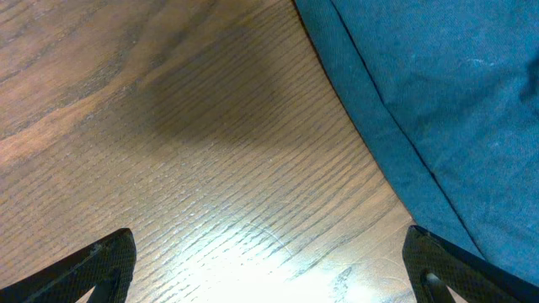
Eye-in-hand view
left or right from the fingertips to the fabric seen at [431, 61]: right
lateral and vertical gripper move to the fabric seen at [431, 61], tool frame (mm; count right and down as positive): (109, -50)
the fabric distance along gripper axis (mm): 119
